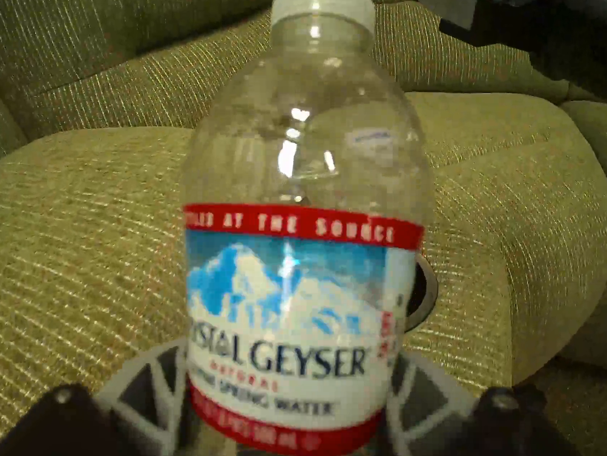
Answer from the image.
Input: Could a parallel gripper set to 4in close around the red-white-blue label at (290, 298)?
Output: yes
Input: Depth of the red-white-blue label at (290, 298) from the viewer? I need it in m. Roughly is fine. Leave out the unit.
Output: 0.07
